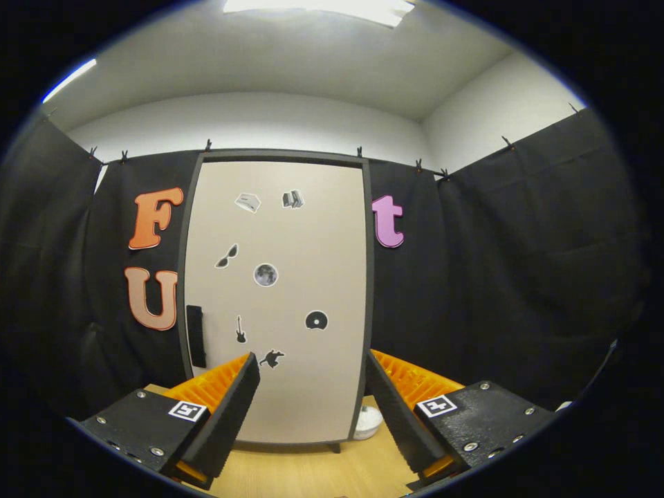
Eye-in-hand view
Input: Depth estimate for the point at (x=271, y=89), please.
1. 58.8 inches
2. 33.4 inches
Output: 1.
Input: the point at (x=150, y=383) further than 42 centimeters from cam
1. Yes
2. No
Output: 1.
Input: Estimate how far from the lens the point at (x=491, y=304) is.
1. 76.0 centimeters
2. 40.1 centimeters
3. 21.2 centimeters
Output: 1.
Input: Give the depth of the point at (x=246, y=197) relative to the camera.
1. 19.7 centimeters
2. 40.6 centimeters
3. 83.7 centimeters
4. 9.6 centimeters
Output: 2.
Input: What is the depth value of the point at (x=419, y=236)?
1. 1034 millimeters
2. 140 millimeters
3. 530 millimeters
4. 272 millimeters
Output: 1.
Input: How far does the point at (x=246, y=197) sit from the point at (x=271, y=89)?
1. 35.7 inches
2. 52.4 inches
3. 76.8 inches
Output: 3.
